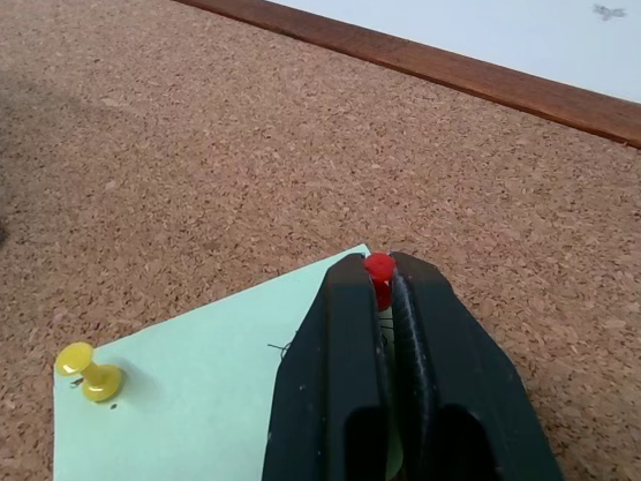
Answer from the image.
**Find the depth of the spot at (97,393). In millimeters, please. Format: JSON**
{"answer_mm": 92}

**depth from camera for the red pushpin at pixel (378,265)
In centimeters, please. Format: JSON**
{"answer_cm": 9.3}

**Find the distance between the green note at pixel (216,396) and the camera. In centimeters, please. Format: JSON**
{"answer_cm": 9.2}

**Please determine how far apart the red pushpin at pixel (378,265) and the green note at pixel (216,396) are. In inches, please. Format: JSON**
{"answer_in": 1.7}

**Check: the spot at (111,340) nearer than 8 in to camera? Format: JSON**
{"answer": true}

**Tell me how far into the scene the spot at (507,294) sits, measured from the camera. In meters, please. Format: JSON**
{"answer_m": 0.101}

